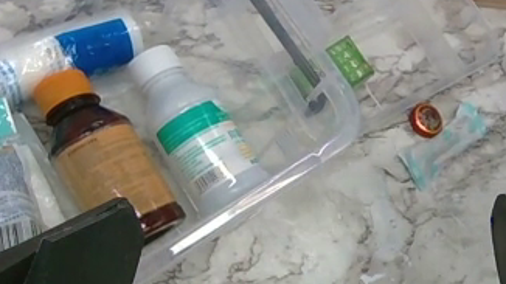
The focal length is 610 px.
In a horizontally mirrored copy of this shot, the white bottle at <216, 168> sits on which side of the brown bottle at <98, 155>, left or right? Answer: left
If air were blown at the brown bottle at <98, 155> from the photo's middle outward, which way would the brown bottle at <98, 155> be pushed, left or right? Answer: left
